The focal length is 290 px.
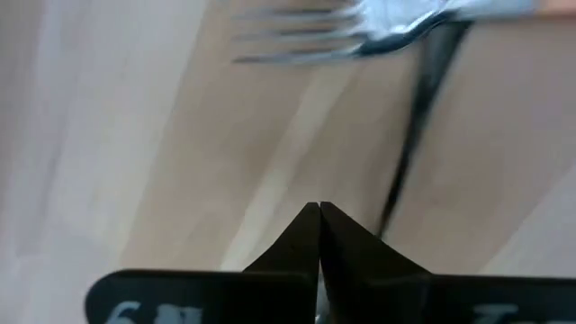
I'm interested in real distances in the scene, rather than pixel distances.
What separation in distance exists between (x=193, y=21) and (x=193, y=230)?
0.090 meters

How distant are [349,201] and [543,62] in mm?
81

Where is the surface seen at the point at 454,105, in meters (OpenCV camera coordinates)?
(0.059, -0.021, 0.104)

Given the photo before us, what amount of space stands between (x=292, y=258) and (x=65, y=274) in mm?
157

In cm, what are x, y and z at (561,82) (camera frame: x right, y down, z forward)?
(9.1, -2.8, 9.7)

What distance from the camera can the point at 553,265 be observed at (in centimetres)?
11.1

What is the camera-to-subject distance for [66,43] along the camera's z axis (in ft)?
0.409

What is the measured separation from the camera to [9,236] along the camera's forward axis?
0.510 ft

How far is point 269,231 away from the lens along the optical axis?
0.129 m

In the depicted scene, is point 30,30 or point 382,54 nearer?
point 382,54

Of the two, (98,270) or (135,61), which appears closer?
(135,61)

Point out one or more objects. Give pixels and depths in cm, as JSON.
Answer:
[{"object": "table", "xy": [315, 162], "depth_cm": 11.9}]

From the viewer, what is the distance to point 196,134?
125mm

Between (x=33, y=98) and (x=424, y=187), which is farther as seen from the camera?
(x=33, y=98)

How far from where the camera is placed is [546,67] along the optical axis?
0.096 m

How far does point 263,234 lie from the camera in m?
0.130

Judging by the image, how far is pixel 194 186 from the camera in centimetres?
13.0

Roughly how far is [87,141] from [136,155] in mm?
25
